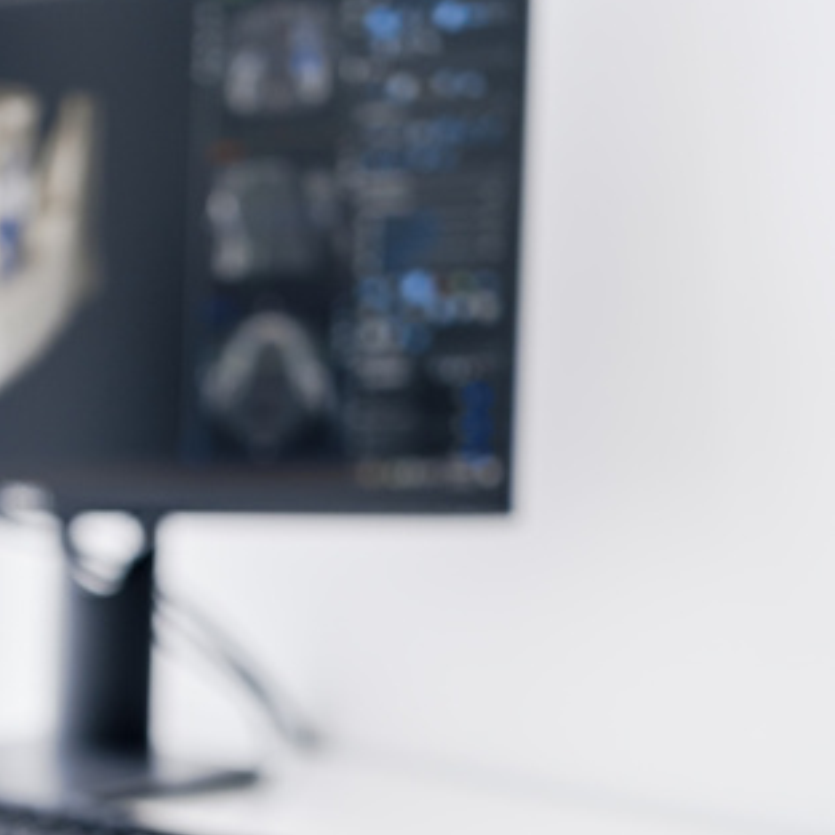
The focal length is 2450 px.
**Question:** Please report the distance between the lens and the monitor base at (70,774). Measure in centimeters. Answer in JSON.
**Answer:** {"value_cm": 129.3}

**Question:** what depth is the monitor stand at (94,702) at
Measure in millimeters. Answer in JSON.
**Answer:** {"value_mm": 1354}

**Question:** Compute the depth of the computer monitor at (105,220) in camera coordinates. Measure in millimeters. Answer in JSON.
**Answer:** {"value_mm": 1271}

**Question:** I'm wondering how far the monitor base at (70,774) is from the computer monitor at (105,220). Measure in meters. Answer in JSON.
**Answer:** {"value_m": 0.290}

